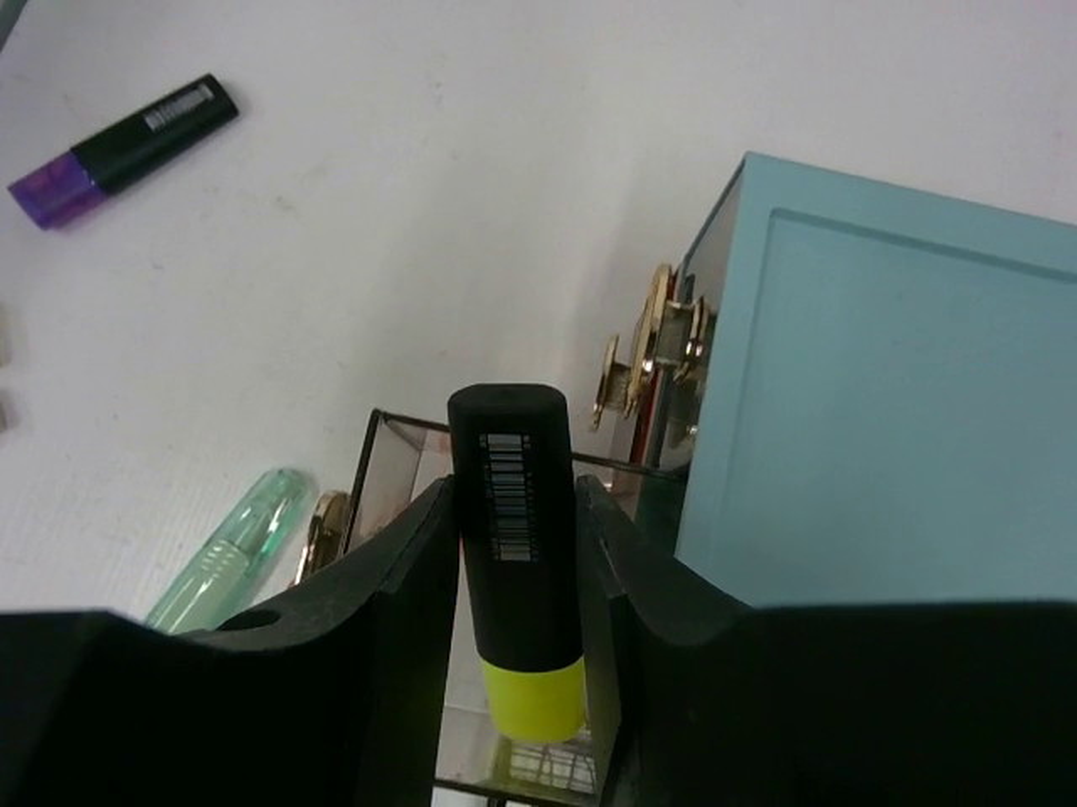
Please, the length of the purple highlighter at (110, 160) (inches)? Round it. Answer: 4 inches
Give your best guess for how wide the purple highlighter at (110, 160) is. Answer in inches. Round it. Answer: 1 inch
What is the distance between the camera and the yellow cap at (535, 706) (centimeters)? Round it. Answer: 16 centimeters
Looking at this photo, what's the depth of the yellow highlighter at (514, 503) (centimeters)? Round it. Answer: 14 centimeters
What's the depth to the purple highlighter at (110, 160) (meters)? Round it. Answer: 0.30 meters
